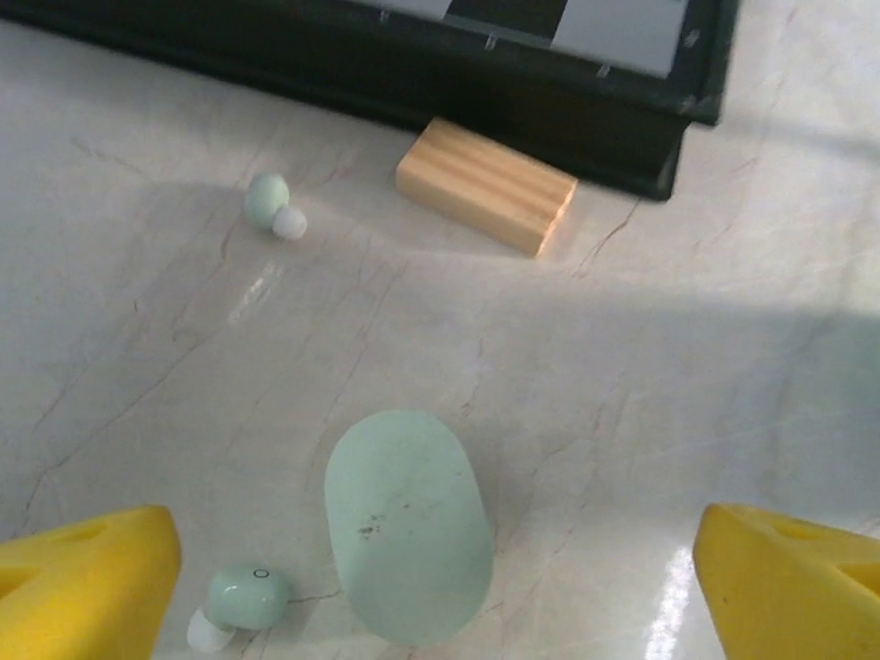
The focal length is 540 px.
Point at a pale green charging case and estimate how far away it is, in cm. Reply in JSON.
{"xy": [410, 535], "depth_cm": 13.7}
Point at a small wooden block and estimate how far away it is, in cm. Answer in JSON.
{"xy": [457, 172], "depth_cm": 19.5}
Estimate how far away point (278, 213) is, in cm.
19.4
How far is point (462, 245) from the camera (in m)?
0.200
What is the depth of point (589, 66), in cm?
18.0
